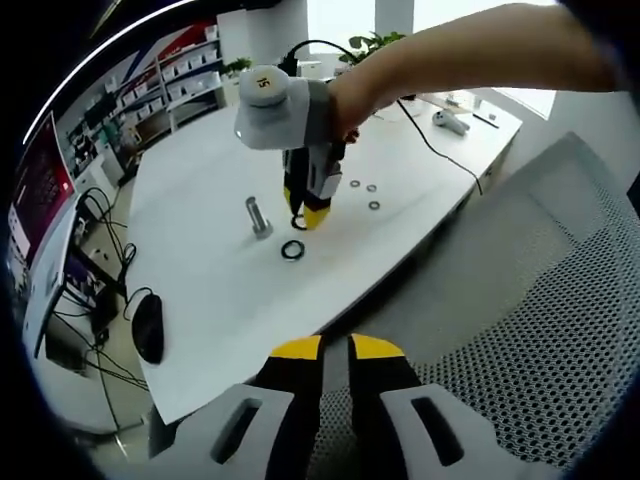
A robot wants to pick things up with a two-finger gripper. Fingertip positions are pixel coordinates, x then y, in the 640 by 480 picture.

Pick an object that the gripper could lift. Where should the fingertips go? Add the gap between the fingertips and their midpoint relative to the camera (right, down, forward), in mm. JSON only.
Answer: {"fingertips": [[248, 232], [264, 201]], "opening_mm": 63, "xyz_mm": [-112, -40, 297]}

